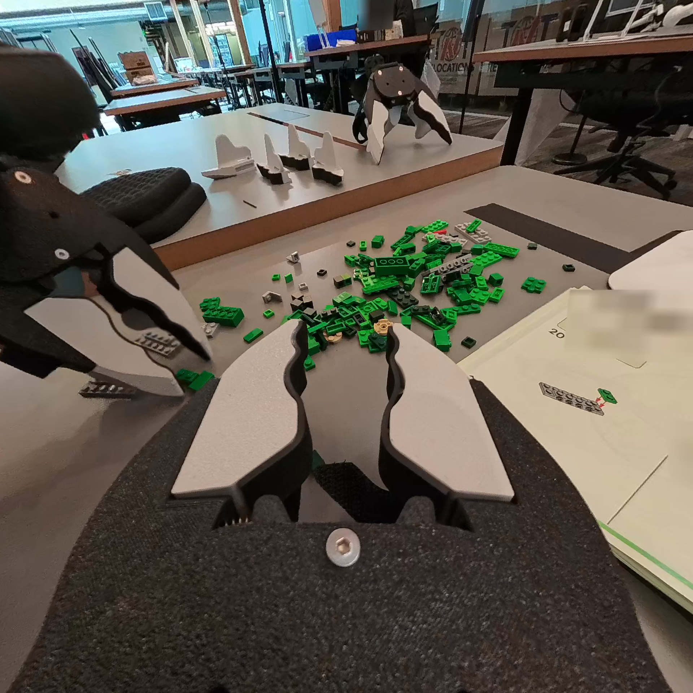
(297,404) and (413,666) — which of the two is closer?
(413,666)

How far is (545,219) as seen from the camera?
34.5 cm

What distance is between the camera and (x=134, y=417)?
206mm

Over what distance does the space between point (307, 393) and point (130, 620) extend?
0.164 m

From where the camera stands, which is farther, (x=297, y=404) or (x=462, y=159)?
(x=462, y=159)

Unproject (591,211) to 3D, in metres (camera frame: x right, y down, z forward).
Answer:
(0.291, -0.161, 0.347)

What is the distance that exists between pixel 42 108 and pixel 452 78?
19.123 feet

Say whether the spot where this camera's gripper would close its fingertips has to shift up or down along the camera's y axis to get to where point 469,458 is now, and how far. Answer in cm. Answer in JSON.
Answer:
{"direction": "down", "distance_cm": 3.6}

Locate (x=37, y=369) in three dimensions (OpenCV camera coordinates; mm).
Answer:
(-172, 13, 162)

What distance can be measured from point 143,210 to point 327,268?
0.221 metres

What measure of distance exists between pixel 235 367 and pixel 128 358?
12.7cm

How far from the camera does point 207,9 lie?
4550 mm

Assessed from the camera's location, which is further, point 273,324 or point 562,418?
point 273,324

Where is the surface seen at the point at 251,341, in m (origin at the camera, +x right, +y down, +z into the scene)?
(-0.081, -0.004, 0.247)

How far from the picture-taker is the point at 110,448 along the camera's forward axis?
0.190 meters

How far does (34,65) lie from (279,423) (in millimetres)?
148

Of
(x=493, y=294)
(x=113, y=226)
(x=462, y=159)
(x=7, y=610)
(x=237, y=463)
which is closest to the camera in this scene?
(x=237, y=463)

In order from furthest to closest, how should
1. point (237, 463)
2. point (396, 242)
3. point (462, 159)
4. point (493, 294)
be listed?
point (462, 159), point (396, 242), point (493, 294), point (237, 463)

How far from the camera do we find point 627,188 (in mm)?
1873

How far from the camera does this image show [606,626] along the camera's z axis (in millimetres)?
44

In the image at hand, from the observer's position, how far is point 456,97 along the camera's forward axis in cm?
426.0

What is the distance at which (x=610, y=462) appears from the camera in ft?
0.489

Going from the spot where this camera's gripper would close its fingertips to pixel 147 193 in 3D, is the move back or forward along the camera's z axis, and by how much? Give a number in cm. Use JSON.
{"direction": "forward", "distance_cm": 19.8}

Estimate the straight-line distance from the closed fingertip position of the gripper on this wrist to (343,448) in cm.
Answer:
7.7

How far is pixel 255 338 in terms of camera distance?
25.1 centimetres

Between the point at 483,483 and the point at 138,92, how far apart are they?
12.437ft

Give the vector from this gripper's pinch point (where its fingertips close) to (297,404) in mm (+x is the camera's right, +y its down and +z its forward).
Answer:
(-14, 26, -61)
